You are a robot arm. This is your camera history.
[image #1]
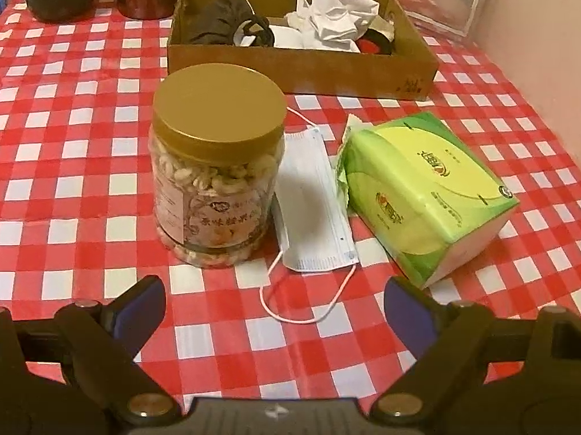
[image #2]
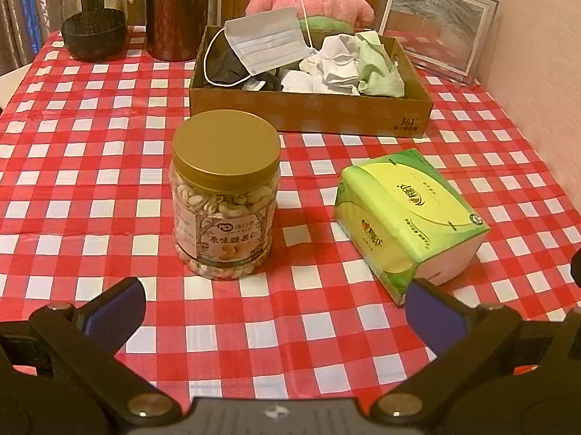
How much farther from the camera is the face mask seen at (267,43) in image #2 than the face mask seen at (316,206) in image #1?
23.6 cm.
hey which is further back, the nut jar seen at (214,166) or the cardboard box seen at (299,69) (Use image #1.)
The cardboard box.
